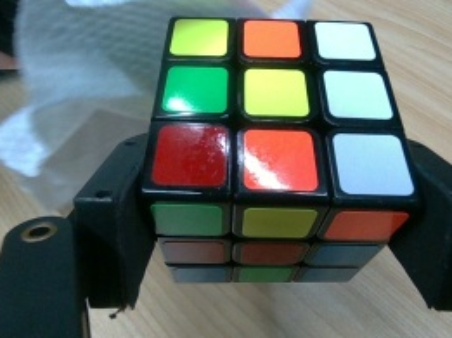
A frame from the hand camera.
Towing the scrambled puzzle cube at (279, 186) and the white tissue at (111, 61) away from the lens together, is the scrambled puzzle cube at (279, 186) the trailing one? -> yes
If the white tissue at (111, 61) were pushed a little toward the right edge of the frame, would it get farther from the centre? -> no
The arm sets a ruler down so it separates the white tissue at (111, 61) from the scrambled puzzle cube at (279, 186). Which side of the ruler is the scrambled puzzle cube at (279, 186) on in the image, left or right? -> right
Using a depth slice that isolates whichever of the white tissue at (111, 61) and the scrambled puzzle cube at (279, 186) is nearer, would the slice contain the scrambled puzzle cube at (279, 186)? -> yes
